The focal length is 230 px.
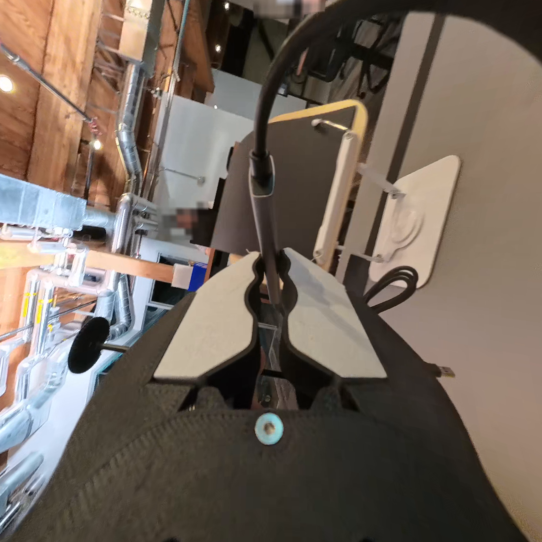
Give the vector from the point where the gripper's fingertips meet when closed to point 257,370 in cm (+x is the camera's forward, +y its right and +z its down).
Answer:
(-6.4, -0.5, 4.5)

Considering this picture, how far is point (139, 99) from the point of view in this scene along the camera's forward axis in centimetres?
284.7

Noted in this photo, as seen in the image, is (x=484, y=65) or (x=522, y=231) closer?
(x=522, y=231)

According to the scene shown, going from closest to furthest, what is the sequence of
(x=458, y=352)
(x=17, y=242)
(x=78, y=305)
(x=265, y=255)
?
(x=265, y=255), (x=458, y=352), (x=17, y=242), (x=78, y=305)

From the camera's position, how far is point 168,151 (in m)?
4.347

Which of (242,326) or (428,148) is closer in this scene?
(242,326)

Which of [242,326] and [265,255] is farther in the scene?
[265,255]

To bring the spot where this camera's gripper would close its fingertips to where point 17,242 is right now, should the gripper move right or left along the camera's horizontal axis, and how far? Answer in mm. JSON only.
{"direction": "left", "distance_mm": 2222}

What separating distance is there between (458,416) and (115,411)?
0.083 m

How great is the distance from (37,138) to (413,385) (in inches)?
149.37

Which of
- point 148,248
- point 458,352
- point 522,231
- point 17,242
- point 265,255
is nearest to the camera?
point 265,255

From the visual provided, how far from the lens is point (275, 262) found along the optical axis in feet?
0.388

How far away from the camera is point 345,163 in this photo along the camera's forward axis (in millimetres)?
354

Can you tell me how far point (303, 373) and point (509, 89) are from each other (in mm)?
477

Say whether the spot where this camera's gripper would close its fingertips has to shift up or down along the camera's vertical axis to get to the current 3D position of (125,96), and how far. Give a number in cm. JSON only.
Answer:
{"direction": "up", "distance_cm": 210.0}

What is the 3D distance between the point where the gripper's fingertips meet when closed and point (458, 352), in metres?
0.305

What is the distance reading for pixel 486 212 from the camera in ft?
0.978

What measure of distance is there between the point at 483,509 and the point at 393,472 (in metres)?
0.017

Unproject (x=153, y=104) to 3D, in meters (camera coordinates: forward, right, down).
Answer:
(3.570, -1.850, -2.608)

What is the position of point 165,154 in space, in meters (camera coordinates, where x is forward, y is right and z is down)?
(4.347, -2.016, -2.232)

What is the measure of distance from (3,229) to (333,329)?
9.115 ft

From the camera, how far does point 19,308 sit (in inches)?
108.11

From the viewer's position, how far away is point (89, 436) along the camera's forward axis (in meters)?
0.051

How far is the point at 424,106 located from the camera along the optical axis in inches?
18.56

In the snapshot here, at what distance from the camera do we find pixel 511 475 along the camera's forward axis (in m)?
0.218

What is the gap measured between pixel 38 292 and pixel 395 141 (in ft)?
11.465

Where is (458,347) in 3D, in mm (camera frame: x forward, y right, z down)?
(294, 242, 99)
